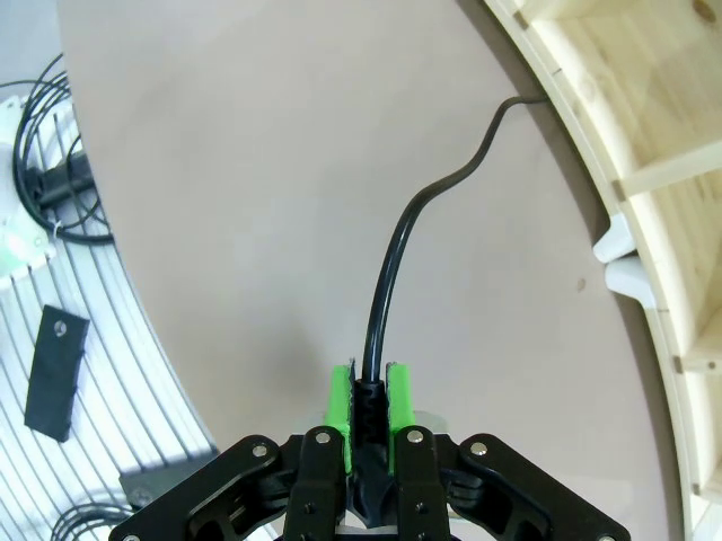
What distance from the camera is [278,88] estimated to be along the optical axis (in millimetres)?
312

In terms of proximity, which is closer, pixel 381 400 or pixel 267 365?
pixel 381 400

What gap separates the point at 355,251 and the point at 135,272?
169mm

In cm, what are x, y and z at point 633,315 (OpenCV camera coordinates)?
(30.1, 3.8, 38.1)

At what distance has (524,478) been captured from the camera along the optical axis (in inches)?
3.39

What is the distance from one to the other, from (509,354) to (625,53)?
35.5cm

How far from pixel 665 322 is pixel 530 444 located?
17.9 cm

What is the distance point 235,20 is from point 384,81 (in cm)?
15.2

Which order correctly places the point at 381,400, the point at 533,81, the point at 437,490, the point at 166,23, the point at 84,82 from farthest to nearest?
the point at 533,81 → the point at 166,23 → the point at 84,82 → the point at 381,400 → the point at 437,490

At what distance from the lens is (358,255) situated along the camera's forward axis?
315 mm

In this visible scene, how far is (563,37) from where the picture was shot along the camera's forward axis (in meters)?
0.309

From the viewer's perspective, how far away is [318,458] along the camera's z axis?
0.096 metres

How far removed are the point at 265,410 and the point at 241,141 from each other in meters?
0.209

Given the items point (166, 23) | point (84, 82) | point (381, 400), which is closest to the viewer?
point (381, 400)

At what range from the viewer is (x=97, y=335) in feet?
1.249

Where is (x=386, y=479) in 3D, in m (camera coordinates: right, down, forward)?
(0.008, 0.065, 0.122)

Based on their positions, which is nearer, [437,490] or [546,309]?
[437,490]

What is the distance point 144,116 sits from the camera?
28.3cm

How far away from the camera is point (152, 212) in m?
0.279

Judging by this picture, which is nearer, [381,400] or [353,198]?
[381,400]

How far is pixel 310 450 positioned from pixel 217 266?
0.219 m

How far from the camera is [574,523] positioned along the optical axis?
6.9 centimetres

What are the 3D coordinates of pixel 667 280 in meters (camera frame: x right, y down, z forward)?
(0.290, -0.001, 0.310)
